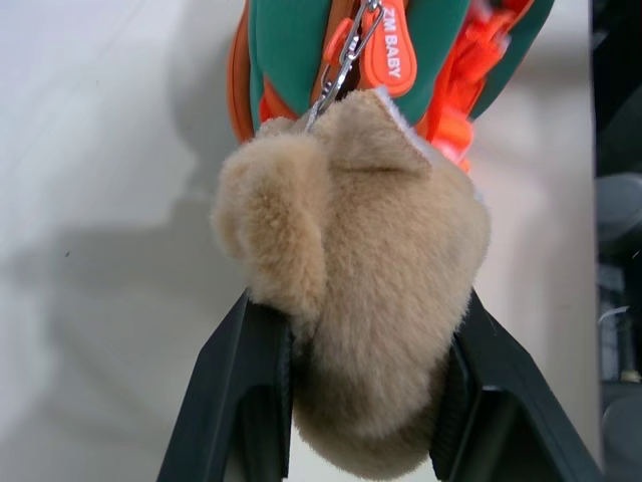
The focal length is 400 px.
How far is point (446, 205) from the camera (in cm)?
6.8
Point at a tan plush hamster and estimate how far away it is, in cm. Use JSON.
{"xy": [351, 301], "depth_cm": 6.3}
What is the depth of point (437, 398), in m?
0.066
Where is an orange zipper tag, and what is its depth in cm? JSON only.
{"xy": [387, 51], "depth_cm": 10.2}
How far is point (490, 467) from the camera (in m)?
0.062
